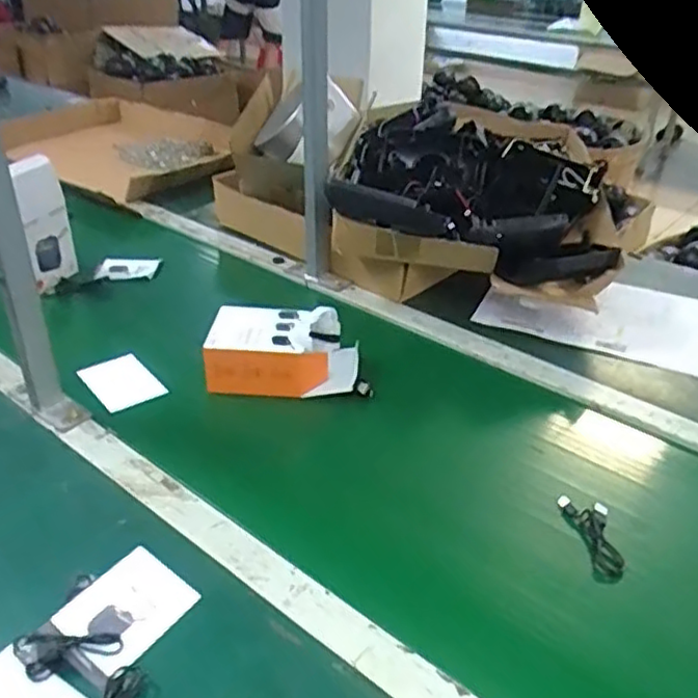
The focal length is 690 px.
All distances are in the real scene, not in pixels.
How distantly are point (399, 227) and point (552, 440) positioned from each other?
1.041 feet

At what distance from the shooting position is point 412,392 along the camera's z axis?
818mm

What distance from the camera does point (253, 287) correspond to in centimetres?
106.1

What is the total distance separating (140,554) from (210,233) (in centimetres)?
67.8

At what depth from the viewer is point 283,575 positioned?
1.883 feet

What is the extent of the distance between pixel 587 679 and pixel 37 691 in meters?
0.57

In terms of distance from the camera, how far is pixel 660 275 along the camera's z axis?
1.10 m

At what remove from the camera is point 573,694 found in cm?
76.0

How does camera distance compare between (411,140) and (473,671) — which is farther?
(411,140)

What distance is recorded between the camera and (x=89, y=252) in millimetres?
1131

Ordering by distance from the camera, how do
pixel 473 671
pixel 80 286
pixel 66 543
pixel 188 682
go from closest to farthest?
pixel 188 682
pixel 66 543
pixel 473 671
pixel 80 286

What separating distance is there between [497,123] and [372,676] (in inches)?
36.98

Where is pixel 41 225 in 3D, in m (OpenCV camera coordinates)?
(-0.414, -0.165, 0.930)

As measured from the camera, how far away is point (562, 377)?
0.83 metres

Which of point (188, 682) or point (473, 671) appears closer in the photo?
point (188, 682)

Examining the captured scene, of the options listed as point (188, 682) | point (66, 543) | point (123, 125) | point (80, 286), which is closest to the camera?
point (188, 682)

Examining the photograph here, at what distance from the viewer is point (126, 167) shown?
4.372 ft

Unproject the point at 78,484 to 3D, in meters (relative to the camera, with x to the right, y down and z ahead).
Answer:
(-0.264, 0.132, 0.676)

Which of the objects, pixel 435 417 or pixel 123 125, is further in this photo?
pixel 123 125

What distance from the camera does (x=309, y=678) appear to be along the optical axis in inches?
19.57

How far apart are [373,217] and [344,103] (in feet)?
0.88

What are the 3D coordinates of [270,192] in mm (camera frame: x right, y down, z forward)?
(-122, -244, 1080)
